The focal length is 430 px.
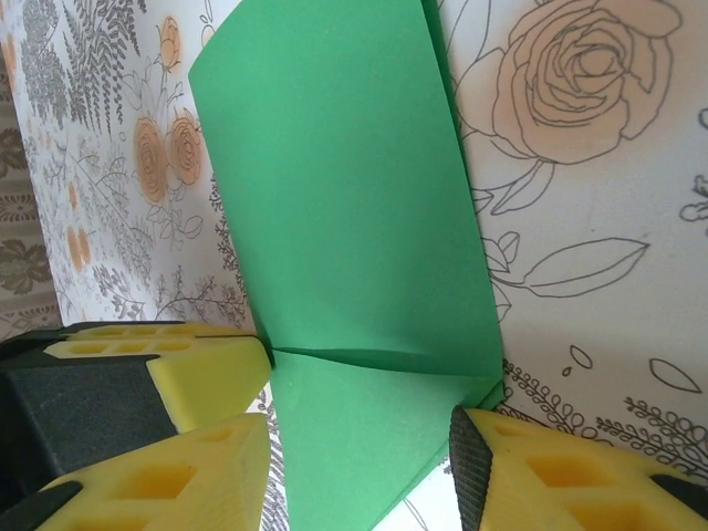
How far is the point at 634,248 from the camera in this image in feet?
0.215

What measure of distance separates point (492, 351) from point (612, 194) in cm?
3.7

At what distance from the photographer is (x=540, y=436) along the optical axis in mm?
75

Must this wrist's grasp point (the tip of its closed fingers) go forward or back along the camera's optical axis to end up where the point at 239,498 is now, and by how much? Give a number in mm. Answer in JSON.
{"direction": "back", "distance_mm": 23}

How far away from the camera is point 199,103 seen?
15.0 centimetres

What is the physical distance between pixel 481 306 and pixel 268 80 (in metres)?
0.084

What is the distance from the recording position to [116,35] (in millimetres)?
201

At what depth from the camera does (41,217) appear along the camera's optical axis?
0.448 metres

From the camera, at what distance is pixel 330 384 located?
4.98 inches

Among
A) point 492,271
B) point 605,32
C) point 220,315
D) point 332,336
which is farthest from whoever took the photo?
point 220,315

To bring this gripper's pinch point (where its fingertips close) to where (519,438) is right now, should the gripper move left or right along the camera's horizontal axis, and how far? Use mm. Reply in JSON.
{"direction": "right", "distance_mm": 27}

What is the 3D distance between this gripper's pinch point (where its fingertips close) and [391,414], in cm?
1.8

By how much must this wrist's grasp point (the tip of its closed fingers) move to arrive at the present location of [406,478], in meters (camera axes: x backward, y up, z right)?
(-0.017, -0.019, 0.011)

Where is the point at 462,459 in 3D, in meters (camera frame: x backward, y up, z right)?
(-0.085, -0.038, 0.021)

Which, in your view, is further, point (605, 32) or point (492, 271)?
point (492, 271)

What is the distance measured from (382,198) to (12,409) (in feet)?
0.353

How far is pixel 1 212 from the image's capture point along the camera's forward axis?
51.3 centimetres

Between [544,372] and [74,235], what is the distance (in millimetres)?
381

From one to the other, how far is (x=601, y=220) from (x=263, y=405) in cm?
13.5

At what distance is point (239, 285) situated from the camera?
0.160 m

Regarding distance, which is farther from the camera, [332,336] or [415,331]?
[332,336]

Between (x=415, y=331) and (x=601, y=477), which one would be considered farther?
(x=415, y=331)

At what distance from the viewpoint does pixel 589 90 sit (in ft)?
0.216

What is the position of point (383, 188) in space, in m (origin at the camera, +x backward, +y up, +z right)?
(-0.097, 0.017, 0.006)

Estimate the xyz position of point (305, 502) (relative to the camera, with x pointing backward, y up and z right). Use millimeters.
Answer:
(-150, -83, -18)

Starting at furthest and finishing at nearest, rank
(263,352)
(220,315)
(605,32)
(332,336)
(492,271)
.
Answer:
(220,315) → (263,352) → (332,336) → (492,271) → (605,32)

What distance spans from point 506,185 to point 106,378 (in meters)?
0.109
